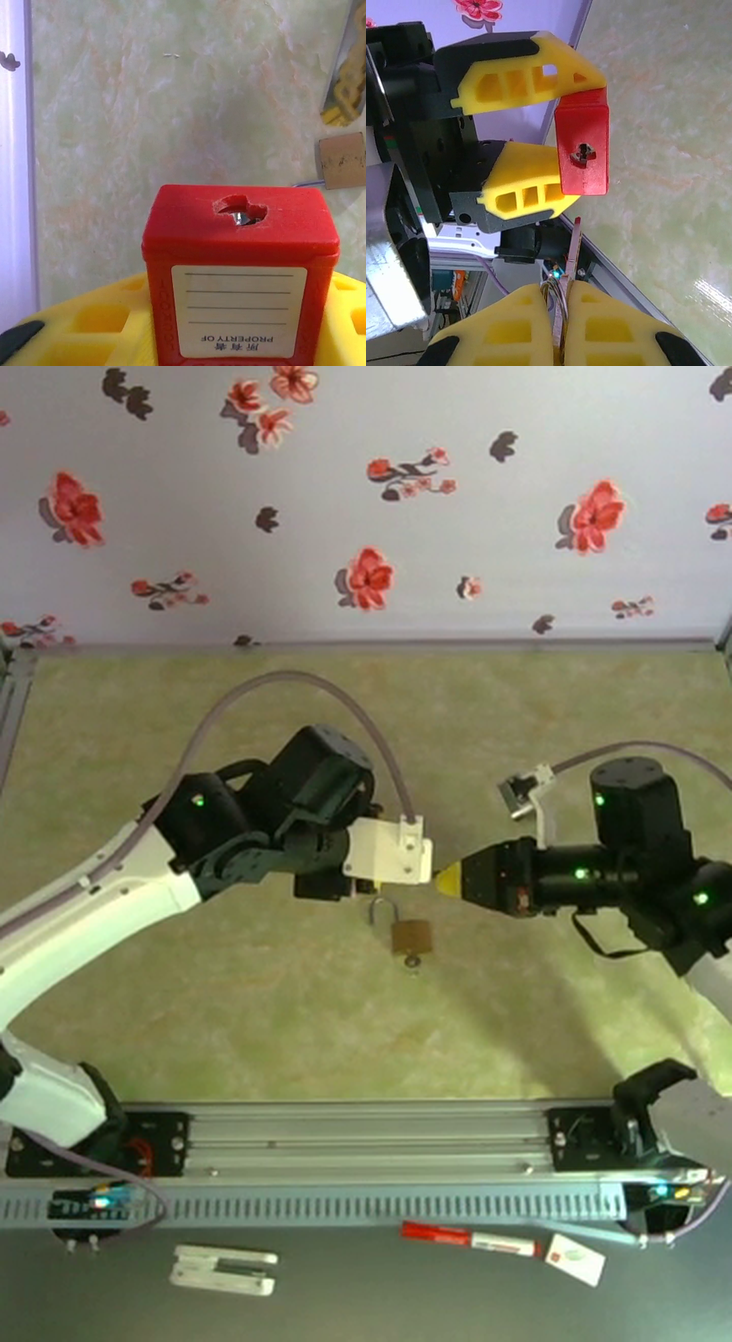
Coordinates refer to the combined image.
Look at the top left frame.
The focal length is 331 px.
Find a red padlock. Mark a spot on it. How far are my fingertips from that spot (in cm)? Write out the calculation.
Where the fingertips would meet: pixel (236, 267), depth ~ 9.5 cm
Red padlock: pixel (239, 282), depth ~ 6.6 cm
Forward = object depth - fingertip depth = 6.6 - 9.5 = -2.9 cm
Right of the fingertips ~ 0.0 cm
Down from the fingertips ~ -0.6 cm
Straight-line distance = sqrt(forward**2 + right**2 + down**2) = sqrt((-2.9)**2 + 0.0**2 + (-0.6)**2) = 3.0 cm
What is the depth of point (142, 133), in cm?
43.8
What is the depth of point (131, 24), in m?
0.46
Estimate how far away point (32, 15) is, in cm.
57.4
